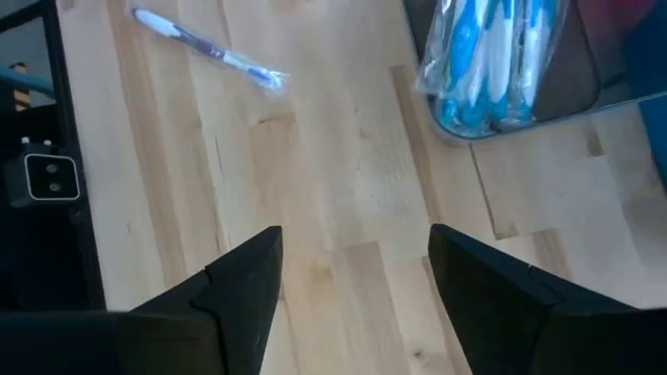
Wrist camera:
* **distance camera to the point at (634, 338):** 4cm
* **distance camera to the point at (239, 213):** 30cm
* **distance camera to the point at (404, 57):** 28cm
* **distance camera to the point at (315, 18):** 30cm
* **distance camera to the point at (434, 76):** 24cm
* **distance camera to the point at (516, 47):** 21cm
